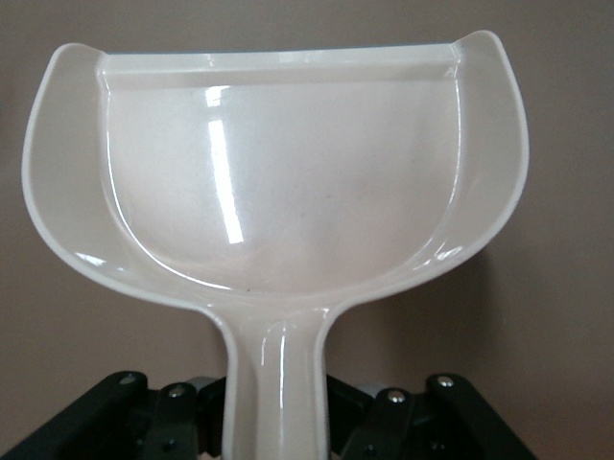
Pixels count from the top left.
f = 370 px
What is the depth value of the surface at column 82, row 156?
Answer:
213 mm.
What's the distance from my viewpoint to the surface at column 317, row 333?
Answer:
142 mm.
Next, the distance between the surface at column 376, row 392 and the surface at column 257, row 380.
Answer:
38 mm.
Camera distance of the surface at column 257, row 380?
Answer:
120 mm.
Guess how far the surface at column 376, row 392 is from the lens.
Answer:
115 mm.
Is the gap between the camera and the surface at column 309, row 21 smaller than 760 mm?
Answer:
Yes.
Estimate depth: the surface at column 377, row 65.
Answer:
230 mm.
